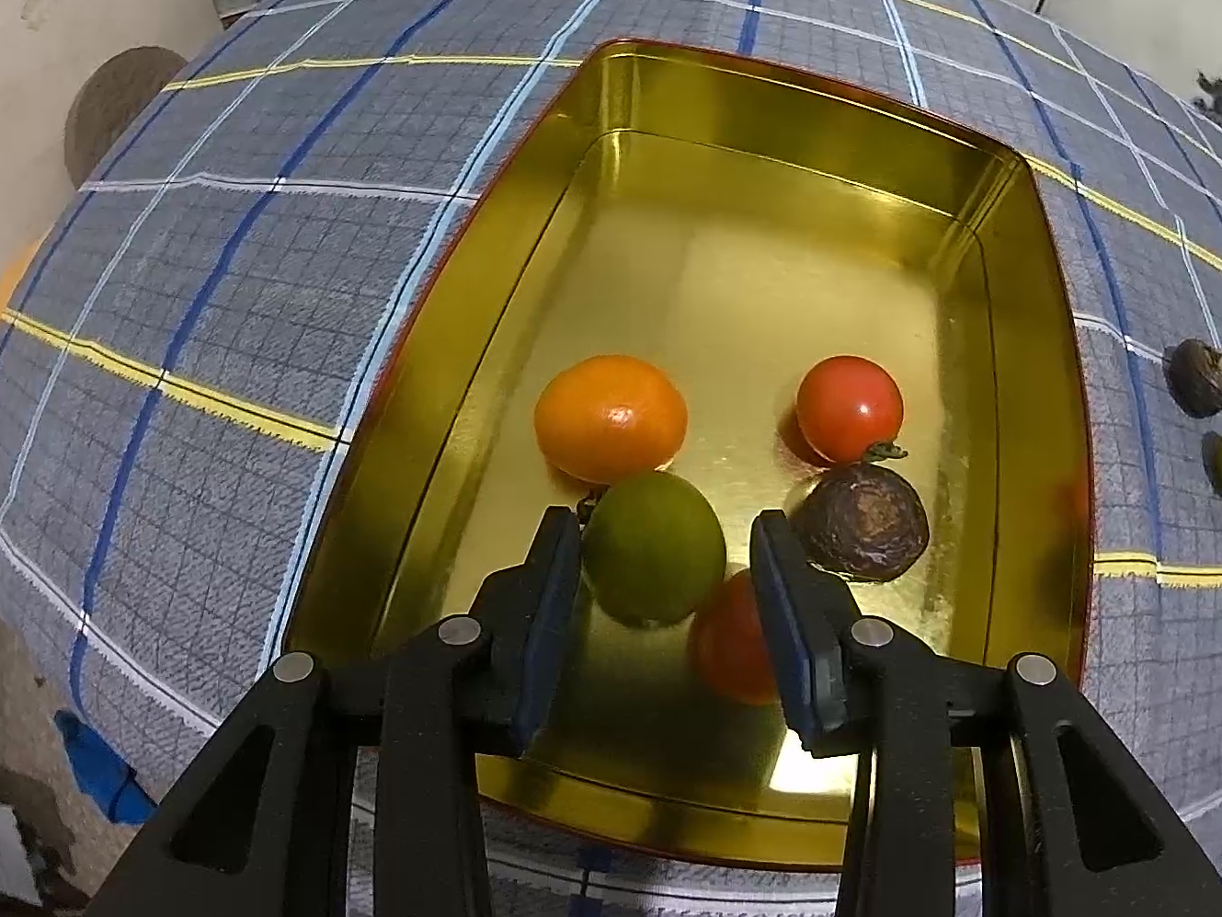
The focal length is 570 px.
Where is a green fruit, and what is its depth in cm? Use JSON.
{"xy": [656, 561], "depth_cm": 11.7}
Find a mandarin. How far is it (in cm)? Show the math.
Pixel: (611, 418)
Edges: (537, 443), (680, 393)
Apparent span = √((680 - 537)² + (443 - 393)²) = 151 px
Real span ≈ 3.9 cm
Depth = focal length × real span / apparent span = 570 × 3.9 / 151 = 14.7 cm
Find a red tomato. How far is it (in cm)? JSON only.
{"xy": [849, 409], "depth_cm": 14.7}
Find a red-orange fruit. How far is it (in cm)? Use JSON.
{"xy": [734, 637], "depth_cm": 11.8}
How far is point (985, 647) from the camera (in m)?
0.138
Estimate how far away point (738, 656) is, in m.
0.116
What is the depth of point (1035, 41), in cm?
36.2
